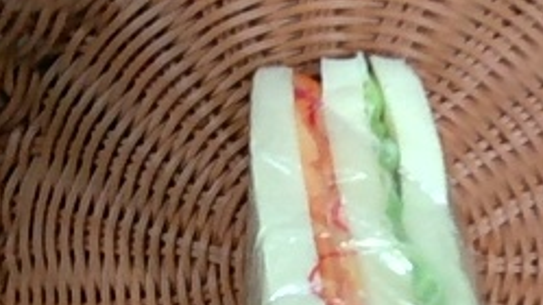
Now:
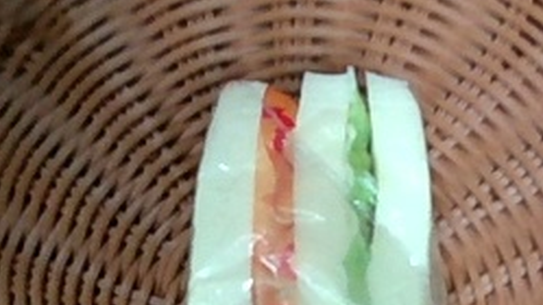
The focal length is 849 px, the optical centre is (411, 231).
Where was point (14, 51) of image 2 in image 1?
[71, 37]
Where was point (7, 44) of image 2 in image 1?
[65, 31]
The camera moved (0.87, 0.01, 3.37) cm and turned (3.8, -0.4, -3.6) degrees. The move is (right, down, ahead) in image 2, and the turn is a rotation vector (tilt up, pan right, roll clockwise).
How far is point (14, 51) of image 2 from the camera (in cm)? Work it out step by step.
Match in image 1: (71, 37)
Lens distortion: small
Corrected for the turn = (71, 37) rotated by (-3.8, 0.4, 3.6) degrees = (93, 76)
Parallax in x = 93 - 14 = 79 px
Pixels from centre = 93 - 411 = -318 px
Depth = (focal length * move right - pixels from centre * move ahead) / parallax = (849 * 0.87 - (-318) * 3.37) / 79 = (738.63 - (-1071.66)) / 79 = 1810.29 / 79 = 22.9 cm
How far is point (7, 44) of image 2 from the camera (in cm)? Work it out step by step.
Match in image 1: (65, 31)
Lens distortion: small
Corrected for the turn = (65, 31) rotated by (-3.8, 0.4, 3.6) degrees = (88, 69)
Parallax in x = 88 - 7 = 81 px
Pixels from centre = 88 - 411 = -323 px
Depth = (focal length * move right - pixels from centre * move ahead) / parallax = (849 * 0.87 - (-323) * 3.37) / 81 = (738.63 - (-1088.51)) / 81 = 1827.14 / 81 = 22.6 cm
